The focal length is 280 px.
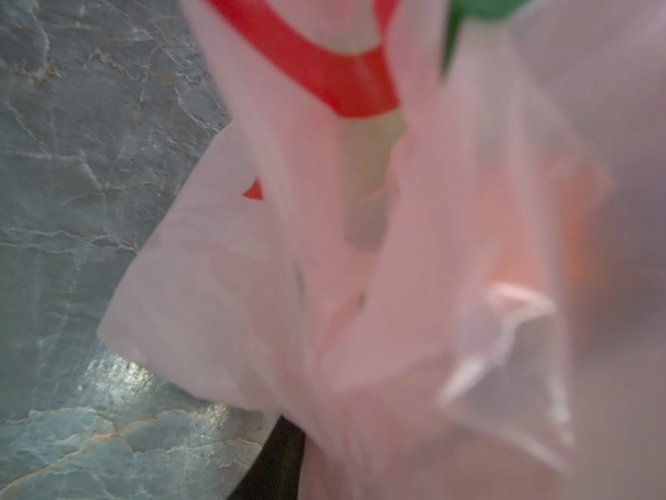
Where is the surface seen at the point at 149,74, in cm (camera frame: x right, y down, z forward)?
(-7.5, -6.7, 11.6)

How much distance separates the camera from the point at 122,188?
0.375 ft

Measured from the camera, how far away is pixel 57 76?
10.7cm

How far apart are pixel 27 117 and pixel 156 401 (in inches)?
4.36

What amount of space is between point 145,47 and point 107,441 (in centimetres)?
14.7

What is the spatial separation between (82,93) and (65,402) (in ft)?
0.36

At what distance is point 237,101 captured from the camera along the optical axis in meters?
0.12

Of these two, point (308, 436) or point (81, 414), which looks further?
point (81, 414)

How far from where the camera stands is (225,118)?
124 mm

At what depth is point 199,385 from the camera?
0.400ft

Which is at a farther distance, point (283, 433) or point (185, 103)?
point (185, 103)

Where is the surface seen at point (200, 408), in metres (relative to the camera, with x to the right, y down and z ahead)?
(-0.057, 0.063, 0.126)

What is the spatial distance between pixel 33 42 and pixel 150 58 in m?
0.04

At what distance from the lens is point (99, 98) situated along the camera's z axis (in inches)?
4.37

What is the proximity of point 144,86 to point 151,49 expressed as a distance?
0.01 meters

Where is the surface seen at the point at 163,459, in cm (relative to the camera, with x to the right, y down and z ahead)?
(-7.0, 8.1, 12.2)

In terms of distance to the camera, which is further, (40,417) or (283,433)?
(40,417)

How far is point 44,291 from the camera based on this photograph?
109 mm

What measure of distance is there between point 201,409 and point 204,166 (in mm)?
98

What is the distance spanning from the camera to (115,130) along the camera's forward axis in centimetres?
11.3

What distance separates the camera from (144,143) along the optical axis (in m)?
0.12
